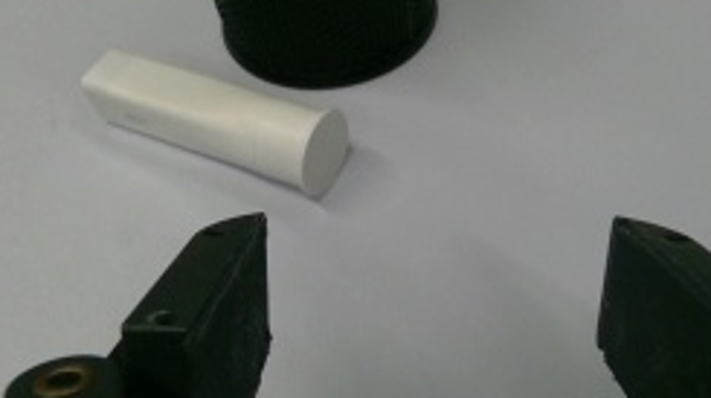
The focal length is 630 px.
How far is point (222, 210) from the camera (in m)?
0.20
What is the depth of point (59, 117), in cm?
22.6
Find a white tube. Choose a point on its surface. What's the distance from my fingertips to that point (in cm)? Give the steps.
Where the fingertips would meet: at (423, 248), depth ≈ 11.2 cm
White tube: at (277, 137), depth ≈ 18.2 cm
Forward = object depth - fingertip depth = 18.2 - 11.2 = 7.0 cm
Right of the fingertips ≈ -3.6 cm
Down from the fingertips ≈ -2.8 cm
Total distance = sqrt(forward^2 + right^2 + down^2) = sqrt(7.0^2 + (-3.6)^2 + (-2.8)^2) = 8.4 cm
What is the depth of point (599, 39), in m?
0.23
